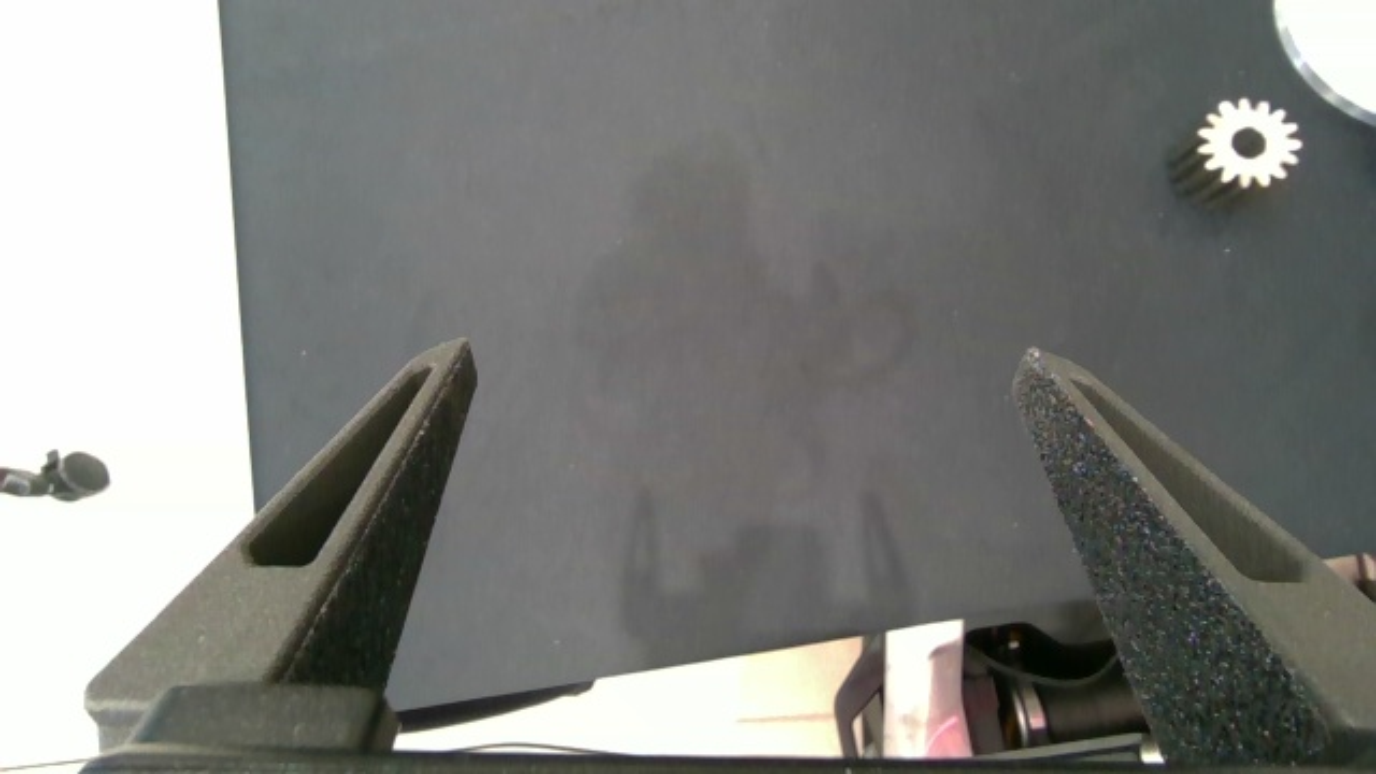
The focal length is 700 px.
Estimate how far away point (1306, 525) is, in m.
0.314
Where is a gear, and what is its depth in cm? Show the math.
Pixel: (1239, 153)
Endpoints: (1219, 105), (1245, 187)
Span in pixels = sqrt((1245 - 1219)**2 + (187 - 105)**2) = 86 px
Actual span ~ 4.1 cm
Depth = focal length * actual span / span in pixels = 700 * 4.1 / 86 = 33.4 cm
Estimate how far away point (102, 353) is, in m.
0.390
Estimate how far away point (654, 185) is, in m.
0.367
